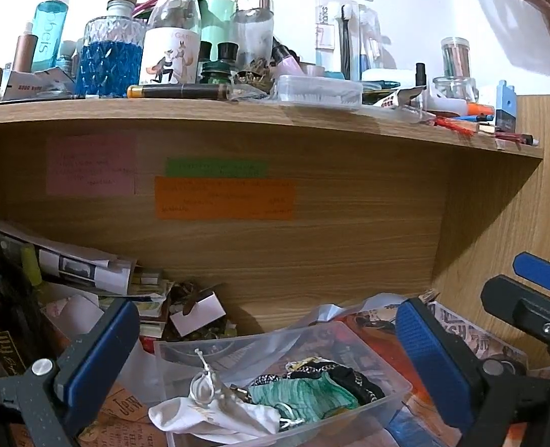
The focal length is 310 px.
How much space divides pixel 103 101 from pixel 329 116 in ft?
0.56

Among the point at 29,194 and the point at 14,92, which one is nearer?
the point at 14,92

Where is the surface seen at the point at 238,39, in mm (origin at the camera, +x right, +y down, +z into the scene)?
(-40, -205, 301)

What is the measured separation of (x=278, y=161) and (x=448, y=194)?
1.147 ft

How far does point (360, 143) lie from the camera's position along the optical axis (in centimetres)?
47.7

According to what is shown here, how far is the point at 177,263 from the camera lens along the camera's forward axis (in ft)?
1.49

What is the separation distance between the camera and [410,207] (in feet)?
1.75

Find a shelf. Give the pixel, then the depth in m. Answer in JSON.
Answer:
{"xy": [218, 117], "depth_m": 0.212}

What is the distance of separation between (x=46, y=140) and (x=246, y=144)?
30.7cm

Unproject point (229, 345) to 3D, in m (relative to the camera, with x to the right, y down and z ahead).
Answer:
(-0.059, 0.159, 0.378)

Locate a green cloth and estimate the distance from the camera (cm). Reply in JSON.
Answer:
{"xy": [304, 397], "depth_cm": 25.8}

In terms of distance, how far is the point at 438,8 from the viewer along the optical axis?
0.46 m

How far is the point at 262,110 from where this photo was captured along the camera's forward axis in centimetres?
21.7

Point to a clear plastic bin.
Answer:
(394, 384)

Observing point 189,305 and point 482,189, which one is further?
point 482,189

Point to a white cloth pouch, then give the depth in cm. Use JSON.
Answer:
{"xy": [213, 417], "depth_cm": 20.7}

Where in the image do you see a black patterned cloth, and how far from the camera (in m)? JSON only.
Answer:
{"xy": [354, 379], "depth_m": 0.296}

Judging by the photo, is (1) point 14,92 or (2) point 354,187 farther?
(2) point 354,187

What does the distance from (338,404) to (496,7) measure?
0.70 m

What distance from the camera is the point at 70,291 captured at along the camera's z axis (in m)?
0.29

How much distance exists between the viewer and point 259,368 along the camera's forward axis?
40.8cm

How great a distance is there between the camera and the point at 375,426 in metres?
0.28
